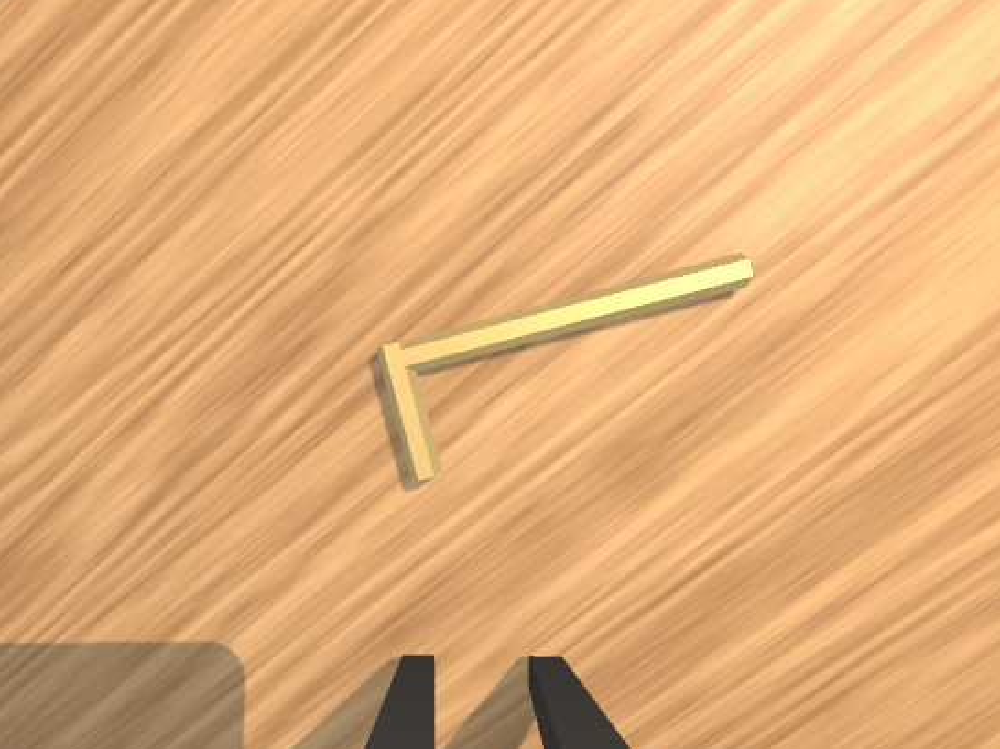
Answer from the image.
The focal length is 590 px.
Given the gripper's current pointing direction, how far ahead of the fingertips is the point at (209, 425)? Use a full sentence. The fingertips would come level with the point at (209, 425) after a forward move of 0.6 centimeters.
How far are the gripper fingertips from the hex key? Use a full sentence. The gap between the jaw tips and the hex key is about 6.4 centimeters.
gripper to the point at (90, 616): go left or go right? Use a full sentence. To grasp the point at (90, 616), the jaws have to slide left.
